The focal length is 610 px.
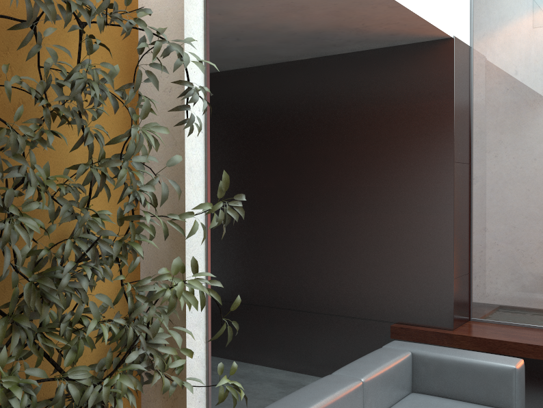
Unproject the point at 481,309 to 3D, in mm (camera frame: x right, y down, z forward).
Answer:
(1846, 927, 5312)

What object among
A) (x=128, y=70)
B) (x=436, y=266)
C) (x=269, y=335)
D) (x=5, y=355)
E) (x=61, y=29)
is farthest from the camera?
(x=269, y=335)

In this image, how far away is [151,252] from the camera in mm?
2441

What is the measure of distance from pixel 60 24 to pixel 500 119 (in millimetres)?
4072

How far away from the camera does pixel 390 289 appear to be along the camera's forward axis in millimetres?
5283

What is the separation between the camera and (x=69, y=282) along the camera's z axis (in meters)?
1.87

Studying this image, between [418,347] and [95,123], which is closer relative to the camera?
[95,123]

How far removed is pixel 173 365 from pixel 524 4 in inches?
175

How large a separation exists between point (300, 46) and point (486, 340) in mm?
2857

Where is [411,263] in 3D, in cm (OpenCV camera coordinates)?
(119, 51, 517)

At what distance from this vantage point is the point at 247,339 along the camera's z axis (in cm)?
619

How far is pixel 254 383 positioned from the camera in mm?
5534

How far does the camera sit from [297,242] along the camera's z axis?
5819 mm

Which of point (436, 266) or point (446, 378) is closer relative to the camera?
point (446, 378)

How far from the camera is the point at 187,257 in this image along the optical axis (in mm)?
2346

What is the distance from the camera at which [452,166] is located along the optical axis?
4954 millimetres

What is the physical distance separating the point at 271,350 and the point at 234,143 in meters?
2.12

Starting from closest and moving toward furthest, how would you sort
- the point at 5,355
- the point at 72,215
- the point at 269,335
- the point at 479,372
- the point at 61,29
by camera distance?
the point at 5,355, the point at 72,215, the point at 61,29, the point at 479,372, the point at 269,335

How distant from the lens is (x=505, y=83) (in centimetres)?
517

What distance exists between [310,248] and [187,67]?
360cm

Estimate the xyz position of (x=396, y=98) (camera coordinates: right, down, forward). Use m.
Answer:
(1.08, -0.91, 5.21)

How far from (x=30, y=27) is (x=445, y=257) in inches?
155

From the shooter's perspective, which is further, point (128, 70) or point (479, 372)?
point (479, 372)
